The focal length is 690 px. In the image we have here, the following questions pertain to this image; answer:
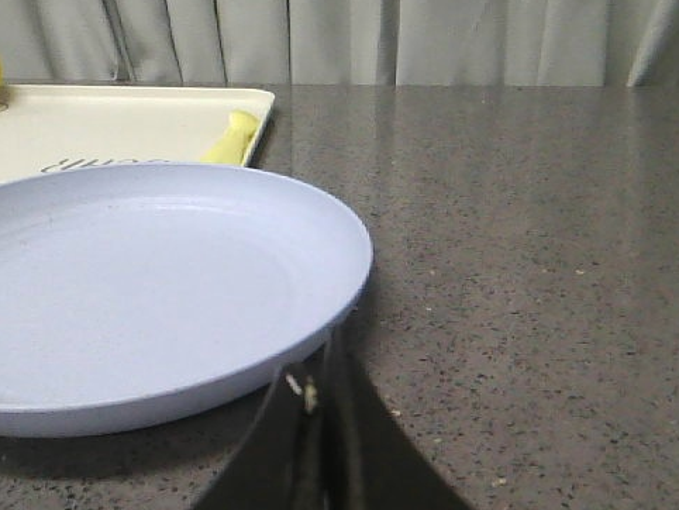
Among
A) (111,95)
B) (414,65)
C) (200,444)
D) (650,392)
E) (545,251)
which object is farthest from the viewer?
(414,65)

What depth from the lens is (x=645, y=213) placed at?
421 mm

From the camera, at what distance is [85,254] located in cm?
35.9

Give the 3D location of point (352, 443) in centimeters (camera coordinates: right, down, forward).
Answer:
(0.2, 2.3, 8.7)

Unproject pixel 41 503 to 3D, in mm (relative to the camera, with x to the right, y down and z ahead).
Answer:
(-92, 76, 215)

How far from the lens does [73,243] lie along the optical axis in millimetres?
369

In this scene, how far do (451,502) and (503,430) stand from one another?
181mm

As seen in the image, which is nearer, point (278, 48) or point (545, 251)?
point (545, 251)

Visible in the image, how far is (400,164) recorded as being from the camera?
502 mm

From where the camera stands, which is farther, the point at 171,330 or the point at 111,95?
the point at 111,95

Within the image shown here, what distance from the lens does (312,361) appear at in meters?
0.264

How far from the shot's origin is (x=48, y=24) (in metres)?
0.736

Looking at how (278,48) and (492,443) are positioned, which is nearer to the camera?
(492,443)

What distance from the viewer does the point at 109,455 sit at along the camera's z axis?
0.234m

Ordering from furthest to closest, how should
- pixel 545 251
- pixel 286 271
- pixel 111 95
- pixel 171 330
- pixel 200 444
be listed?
pixel 111 95 > pixel 545 251 > pixel 286 271 > pixel 171 330 > pixel 200 444

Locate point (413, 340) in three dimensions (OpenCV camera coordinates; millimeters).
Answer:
(31, 36, 297)

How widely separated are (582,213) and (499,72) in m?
0.348

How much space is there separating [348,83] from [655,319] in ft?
1.680

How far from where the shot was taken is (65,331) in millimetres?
295

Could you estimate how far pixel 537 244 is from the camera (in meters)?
0.382

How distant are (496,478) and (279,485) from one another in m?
0.166

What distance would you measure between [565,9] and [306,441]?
0.688m

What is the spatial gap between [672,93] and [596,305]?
0.455 metres
